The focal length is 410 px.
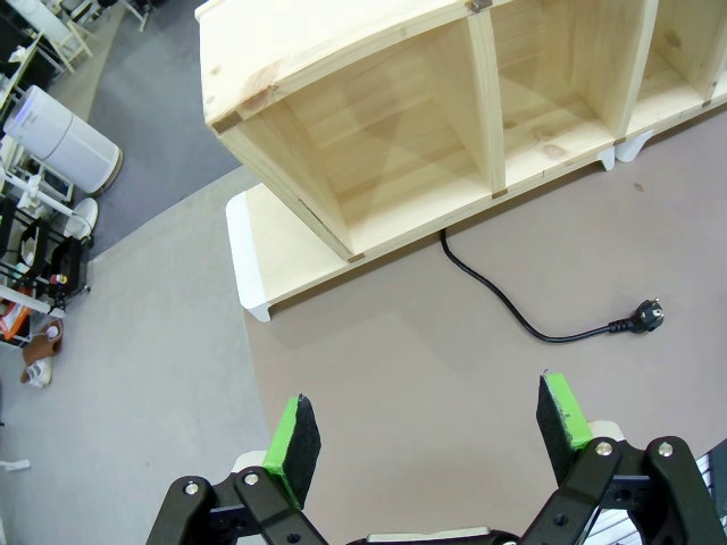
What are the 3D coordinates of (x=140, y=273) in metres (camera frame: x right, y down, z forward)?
(-1.111, -0.027, 1.844)

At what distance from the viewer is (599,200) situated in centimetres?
48.3

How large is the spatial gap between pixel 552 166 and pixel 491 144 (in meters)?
0.12

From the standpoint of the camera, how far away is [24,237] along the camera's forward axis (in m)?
1.72

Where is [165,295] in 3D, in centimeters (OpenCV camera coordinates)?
(-90.7, 7.9, 173.6)

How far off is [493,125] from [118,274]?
2.10 metres

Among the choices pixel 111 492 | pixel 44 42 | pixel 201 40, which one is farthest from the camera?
pixel 44 42

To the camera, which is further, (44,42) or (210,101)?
(44,42)

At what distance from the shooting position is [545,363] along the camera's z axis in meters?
0.45

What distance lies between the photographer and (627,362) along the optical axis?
1.348 feet

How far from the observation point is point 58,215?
2195mm

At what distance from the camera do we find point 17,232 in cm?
182.4

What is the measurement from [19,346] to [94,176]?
1.26 m

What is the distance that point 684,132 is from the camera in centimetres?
46.1

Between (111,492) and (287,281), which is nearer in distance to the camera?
(287,281)

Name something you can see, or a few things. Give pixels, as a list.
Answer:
- cable (503, 298)

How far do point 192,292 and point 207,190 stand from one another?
512 millimetres

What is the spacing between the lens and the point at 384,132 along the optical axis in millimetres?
536
